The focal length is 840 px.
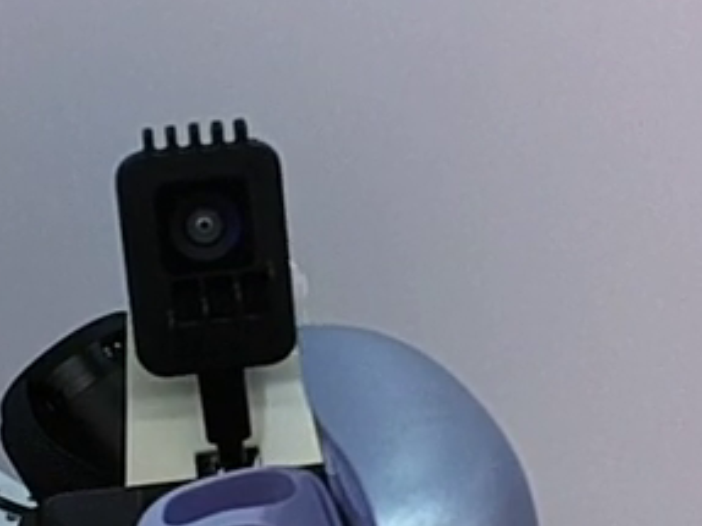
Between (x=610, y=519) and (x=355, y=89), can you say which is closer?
(x=355, y=89)

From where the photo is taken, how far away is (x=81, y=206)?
1.919ft

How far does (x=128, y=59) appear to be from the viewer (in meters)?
0.567

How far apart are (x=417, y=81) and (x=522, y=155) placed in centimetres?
9.7

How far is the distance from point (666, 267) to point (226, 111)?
36.8 centimetres

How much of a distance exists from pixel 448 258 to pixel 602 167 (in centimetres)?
14.1

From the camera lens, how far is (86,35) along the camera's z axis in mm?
559

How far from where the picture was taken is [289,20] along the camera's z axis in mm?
575

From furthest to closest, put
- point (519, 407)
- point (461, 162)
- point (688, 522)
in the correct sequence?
point (688, 522) → point (519, 407) → point (461, 162)

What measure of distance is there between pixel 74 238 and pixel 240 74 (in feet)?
0.558

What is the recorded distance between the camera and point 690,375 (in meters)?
0.675

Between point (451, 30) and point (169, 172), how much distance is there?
45.5 centimetres

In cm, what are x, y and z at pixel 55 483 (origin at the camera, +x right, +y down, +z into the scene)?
(-9.7, 7.2, 25.7)

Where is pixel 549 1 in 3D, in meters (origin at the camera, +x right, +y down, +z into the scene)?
(0.149, -0.196, 0.594)

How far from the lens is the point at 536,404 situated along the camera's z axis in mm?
662

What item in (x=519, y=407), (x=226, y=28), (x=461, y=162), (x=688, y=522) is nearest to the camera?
(x=226, y=28)

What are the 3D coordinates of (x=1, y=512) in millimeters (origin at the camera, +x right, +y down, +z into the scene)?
(-147, 104, 319)

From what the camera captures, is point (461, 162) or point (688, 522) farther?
point (688, 522)

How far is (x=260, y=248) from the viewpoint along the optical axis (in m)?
0.183

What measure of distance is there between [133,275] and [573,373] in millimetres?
541

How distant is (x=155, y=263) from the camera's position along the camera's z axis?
177 millimetres

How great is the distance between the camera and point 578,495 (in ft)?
2.253
